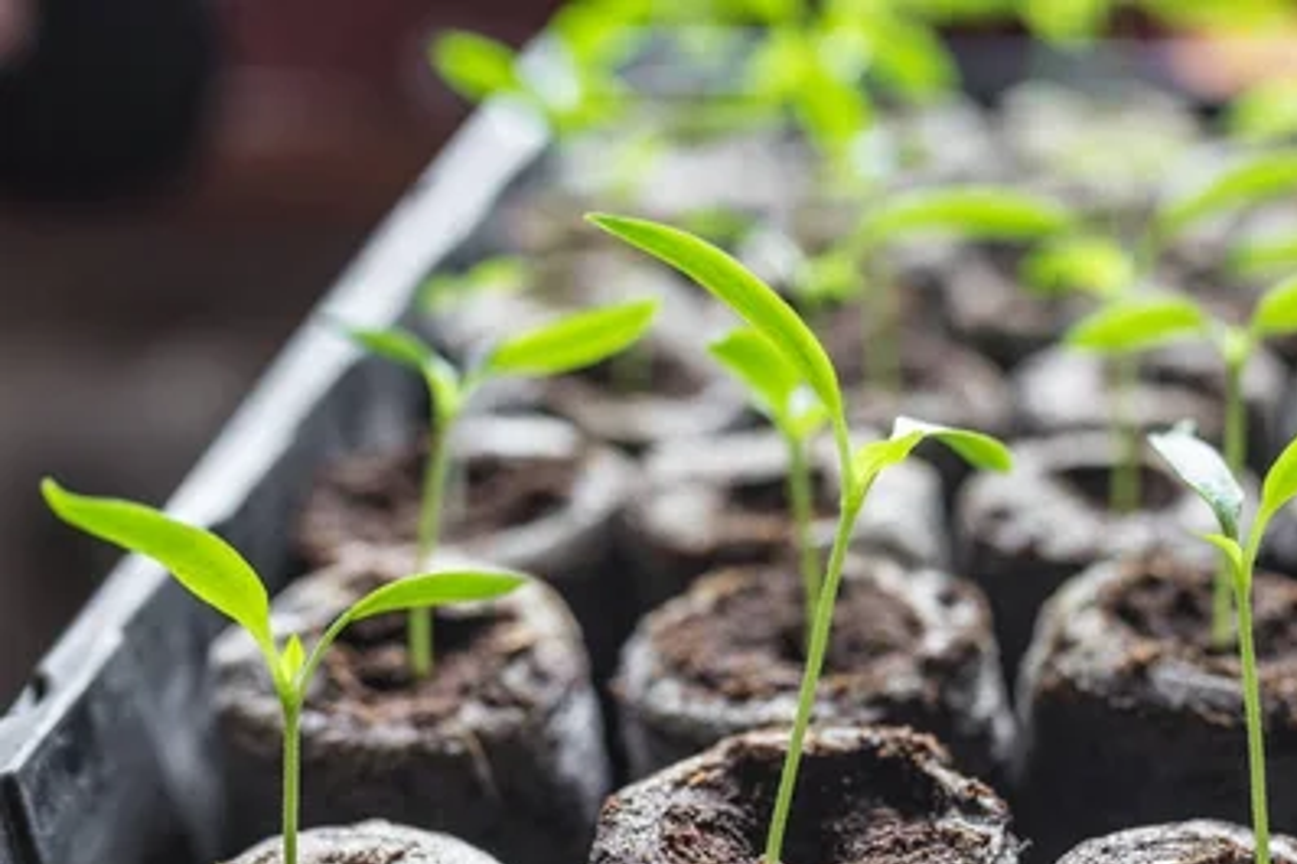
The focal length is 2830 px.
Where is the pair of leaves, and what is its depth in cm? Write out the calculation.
Position in the image: (246, 585)
Endpoints: (43, 497), (513, 591)
Apparent size = sqrt((513 - 43)^2 + (591 - 497)^2) = 479 px
Physical size: about 4.2 cm
Depth = focal length * physical size / apparent size = 2830 * 4.2 / 479 = 24.8 cm
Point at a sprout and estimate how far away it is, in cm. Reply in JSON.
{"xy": [852, 464], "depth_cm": 26.2}
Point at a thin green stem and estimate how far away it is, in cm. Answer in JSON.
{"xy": [809, 686], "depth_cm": 25.9}
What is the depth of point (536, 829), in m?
0.302
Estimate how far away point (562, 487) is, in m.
0.359
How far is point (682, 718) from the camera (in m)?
0.297
